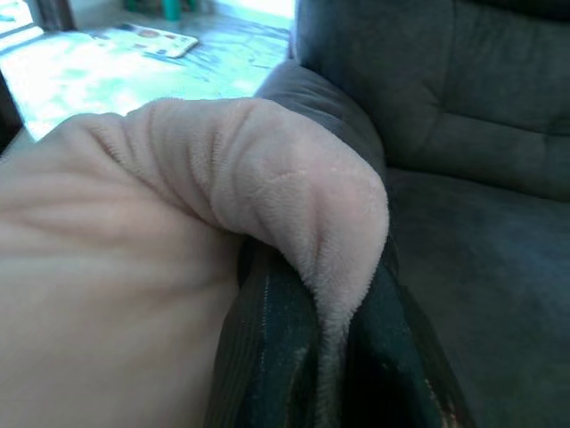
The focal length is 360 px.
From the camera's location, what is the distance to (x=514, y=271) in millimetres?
528

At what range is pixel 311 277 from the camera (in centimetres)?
6.3

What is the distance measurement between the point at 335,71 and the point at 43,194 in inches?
26.03

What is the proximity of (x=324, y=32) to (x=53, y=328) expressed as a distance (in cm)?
69.6

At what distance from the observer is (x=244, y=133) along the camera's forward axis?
3.21 inches

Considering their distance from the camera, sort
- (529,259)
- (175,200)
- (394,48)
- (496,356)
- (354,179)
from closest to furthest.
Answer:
(354,179)
(175,200)
(496,356)
(529,259)
(394,48)

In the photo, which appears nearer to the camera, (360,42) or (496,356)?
(496,356)

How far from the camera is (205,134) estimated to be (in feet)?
0.286

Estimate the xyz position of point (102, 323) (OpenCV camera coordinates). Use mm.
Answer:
(-43, 26, 84)

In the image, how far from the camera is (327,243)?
0.204 ft

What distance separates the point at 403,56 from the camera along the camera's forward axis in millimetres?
651

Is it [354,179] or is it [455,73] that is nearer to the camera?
[354,179]

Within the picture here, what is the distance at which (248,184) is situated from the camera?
0.072 metres

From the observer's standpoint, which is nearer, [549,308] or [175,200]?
[175,200]

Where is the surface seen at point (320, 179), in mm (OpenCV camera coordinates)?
(6, -5, 64)

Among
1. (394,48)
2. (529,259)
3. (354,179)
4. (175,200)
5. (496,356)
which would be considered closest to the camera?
(354,179)

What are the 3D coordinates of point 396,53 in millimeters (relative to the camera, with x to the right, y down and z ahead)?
(201, -283, 650)

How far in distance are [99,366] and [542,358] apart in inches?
20.86

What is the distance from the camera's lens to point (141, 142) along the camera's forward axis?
101 mm

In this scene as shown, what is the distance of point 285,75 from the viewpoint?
2.259 feet

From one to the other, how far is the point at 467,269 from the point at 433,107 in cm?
32.5

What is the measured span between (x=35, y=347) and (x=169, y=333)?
2.7 cm

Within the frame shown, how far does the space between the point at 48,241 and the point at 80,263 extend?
10mm
